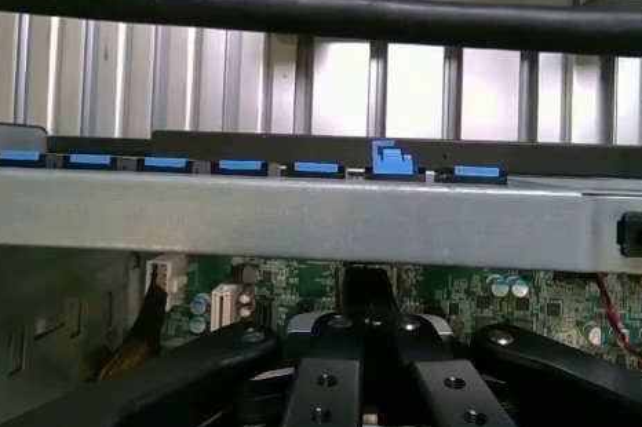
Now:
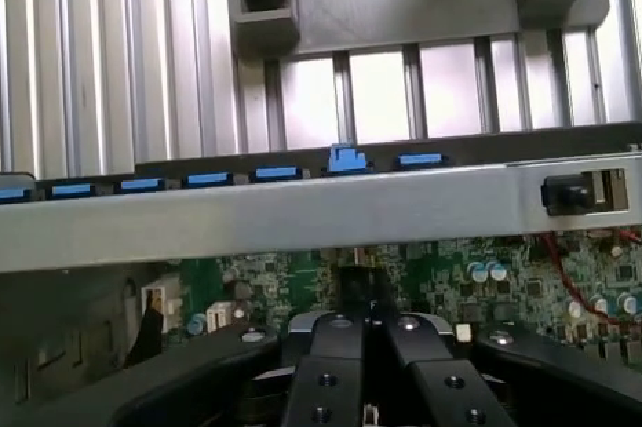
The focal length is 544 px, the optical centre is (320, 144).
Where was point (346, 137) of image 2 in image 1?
[375, 122]
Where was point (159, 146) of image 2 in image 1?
[178, 112]
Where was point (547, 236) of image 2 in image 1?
hidden
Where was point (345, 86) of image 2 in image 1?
[379, 72]
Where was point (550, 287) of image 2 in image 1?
[571, 309]
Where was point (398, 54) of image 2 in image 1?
[440, 47]
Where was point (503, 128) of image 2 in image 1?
[541, 136]
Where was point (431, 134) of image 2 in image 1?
[465, 132]
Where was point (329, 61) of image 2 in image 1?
[367, 45]
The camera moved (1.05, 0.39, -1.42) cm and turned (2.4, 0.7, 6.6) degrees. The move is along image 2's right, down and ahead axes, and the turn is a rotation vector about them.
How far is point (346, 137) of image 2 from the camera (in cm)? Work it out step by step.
Match in image 1: (375, 122)
Lens distortion: small
Corrected for the turn = (375, 122) rotated by (-2.4, -0.7, -6.6) degrees = (367, 139)
Shift in x = 367 - 346 = 21 px
Pixels from centre = 367 - 320 = 47 px
Depth = (focal length × move right - pixels from centre × move ahead) / shift = (544 × 1.05 - 47 × (-1.42)) / 21 = (571.2 - (-66.74)) / 21 = 637.94 / 21 = 30.4 cm
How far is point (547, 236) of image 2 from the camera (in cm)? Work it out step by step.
Match in image 1: hidden, so can't triangulate
Estimated depth ≈ 27.0 cm
